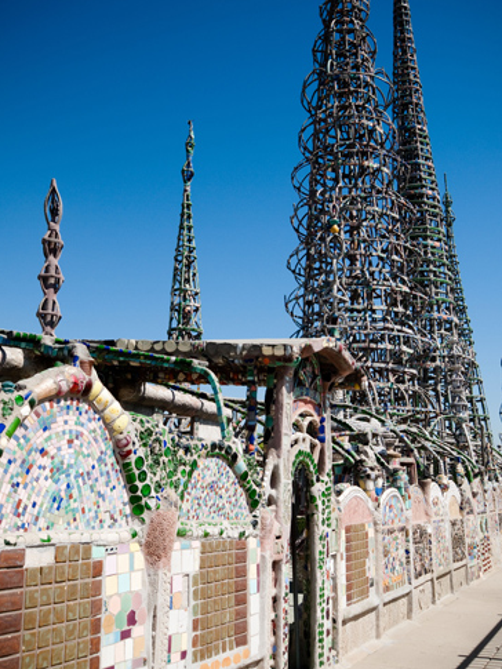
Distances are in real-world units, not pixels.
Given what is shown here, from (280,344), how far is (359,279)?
3014 cm

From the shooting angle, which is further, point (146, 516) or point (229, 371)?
point (229, 371)

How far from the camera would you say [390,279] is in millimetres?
38927

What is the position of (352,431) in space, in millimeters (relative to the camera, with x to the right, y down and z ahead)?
(2268, 2156, 16909)

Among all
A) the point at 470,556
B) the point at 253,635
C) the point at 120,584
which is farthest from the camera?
the point at 470,556

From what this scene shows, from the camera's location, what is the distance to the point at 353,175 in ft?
128

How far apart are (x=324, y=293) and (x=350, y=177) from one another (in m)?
7.61

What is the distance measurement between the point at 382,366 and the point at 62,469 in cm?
3258

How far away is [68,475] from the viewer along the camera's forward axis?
234 inches

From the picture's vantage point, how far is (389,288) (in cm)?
3804

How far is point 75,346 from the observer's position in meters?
6.46

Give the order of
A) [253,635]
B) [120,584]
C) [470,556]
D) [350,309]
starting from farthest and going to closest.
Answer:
[350,309] > [470,556] > [253,635] > [120,584]

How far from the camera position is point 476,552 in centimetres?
2377

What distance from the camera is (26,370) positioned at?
790 cm

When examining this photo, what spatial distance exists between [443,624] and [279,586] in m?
7.45

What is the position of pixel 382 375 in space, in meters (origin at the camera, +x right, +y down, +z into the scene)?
(6.82, 2.13, 39.04)

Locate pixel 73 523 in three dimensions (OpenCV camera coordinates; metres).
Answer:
(-1.41, 1.50, 6.01)

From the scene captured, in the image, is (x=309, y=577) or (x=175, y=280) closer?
(x=309, y=577)

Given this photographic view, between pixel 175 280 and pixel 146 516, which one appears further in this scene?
pixel 175 280

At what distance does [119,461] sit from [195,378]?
12.6 feet

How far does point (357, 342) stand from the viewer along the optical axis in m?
37.2

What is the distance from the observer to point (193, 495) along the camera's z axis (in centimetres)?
784

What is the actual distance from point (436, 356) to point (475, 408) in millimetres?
10724
